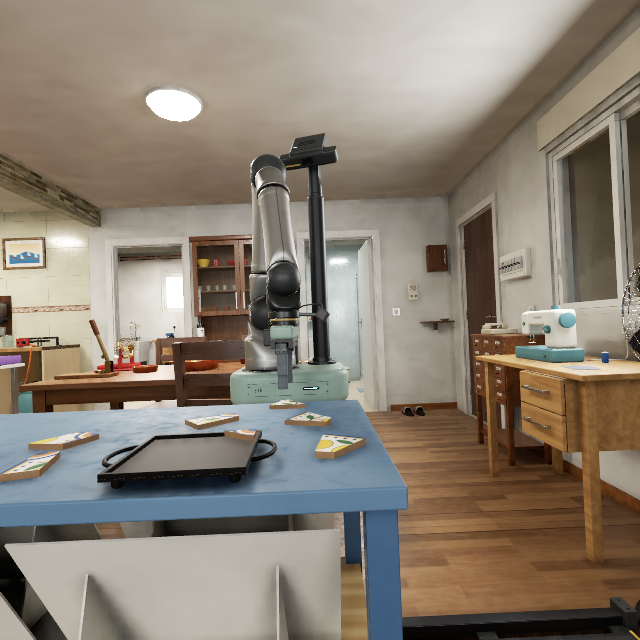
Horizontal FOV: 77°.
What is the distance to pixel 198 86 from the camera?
93.49 inches

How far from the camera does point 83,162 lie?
11.001 feet

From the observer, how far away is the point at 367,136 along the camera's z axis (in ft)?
10.140

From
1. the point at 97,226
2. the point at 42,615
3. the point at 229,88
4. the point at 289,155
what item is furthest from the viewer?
the point at 97,226

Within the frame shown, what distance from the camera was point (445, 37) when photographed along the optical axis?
2.047 meters

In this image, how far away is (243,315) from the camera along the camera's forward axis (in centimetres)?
456.5

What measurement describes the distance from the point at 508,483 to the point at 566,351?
930mm

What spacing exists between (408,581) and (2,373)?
431.5 centimetres

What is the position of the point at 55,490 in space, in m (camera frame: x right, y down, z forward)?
(-0.297, 0.191, 0.454)

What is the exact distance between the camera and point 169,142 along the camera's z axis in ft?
10.041

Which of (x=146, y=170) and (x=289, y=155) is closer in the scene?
(x=289, y=155)

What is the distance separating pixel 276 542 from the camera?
51.6cm

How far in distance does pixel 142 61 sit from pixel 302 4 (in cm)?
92.5

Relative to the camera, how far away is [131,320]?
7.177 meters

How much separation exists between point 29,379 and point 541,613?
195.72 inches

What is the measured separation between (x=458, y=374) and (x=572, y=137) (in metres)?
2.695

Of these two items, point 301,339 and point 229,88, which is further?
point 301,339

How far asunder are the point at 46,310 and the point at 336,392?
4719 mm

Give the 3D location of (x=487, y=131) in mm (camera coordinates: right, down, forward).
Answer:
(1280, -1441, 3087)

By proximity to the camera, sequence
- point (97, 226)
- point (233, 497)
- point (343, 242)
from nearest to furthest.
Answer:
point (233, 497)
point (97, 226)
point (343, 242)

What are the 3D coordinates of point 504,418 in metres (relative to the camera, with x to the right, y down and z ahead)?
(1.548, 0.826, 3.388)

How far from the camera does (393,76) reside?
235.3cm

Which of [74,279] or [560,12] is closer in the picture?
[560,12]
